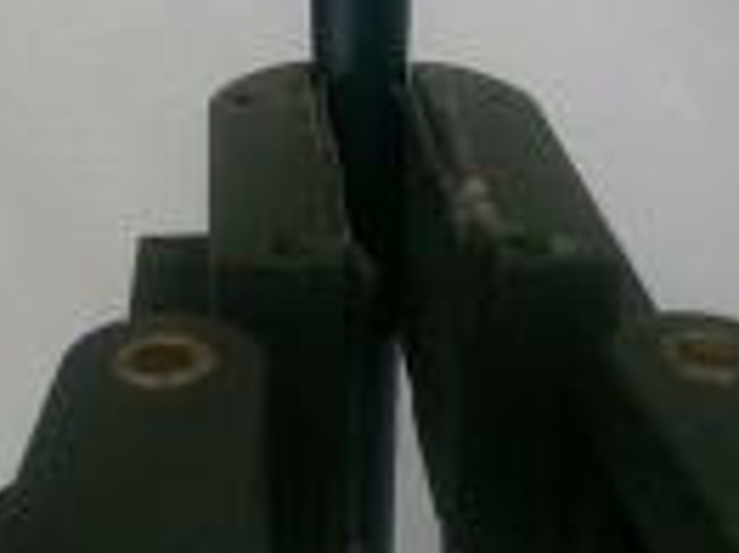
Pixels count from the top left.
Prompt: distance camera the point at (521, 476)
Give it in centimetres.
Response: about 8.2 cm

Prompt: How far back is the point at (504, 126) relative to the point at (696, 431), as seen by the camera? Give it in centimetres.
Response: about 2.5 cm

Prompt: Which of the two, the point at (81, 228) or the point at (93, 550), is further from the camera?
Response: the point at (81, 228)

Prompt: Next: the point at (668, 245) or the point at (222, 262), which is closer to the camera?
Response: the point at (222, 262)

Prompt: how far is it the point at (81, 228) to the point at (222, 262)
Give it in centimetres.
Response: about 13.2 cm

